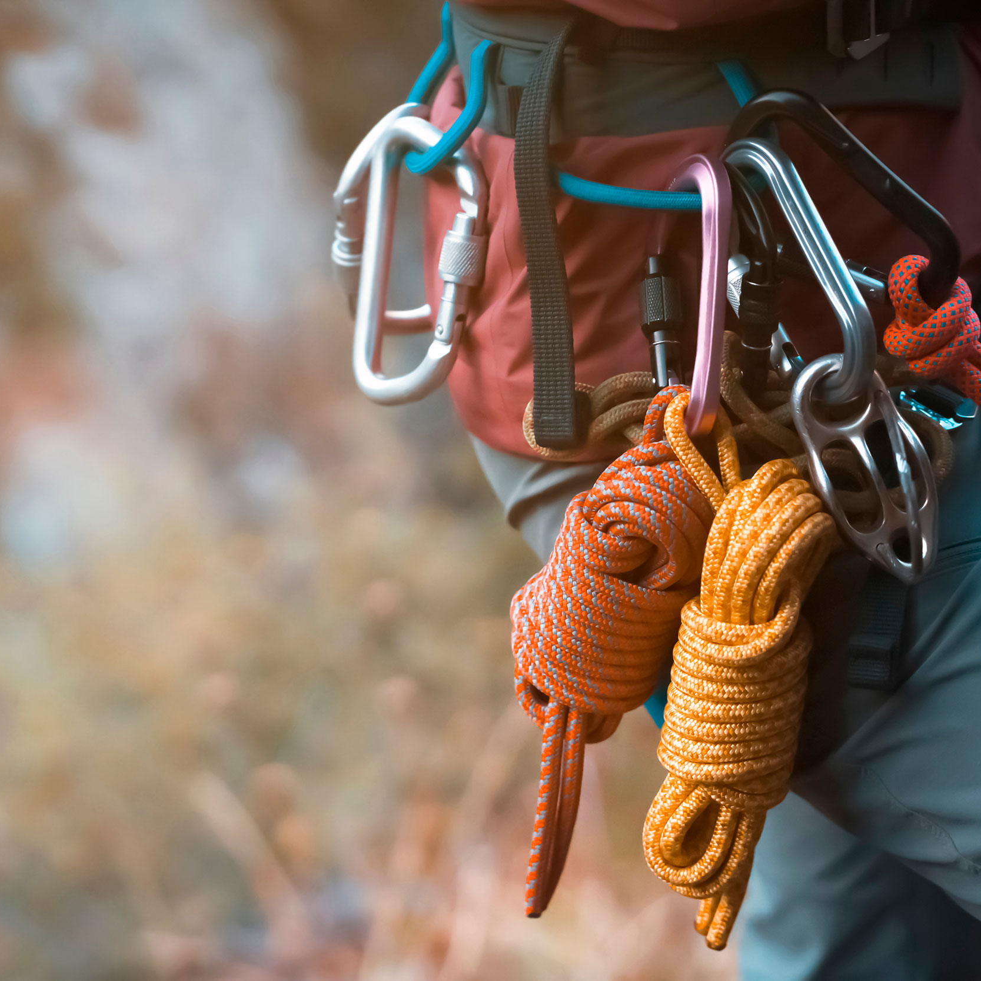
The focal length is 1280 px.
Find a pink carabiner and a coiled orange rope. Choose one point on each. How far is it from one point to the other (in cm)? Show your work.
Pink carabiner: pixel (708, 286), depth ≈ 48.0 cm
Coiled orange rope: pixel (735, 685), depth ≈ 47.3 cm
Offset in the image plane ≈ 15.0 cm
Depth offset = 48.0 - 47.3 = 0.7 cm
Distance = √(offset in the image plane² + depth offset²) = √(15.0² + 0.7²) = 15.0 cm
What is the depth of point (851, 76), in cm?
49.2
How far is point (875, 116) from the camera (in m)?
0.497
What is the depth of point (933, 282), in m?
0.468
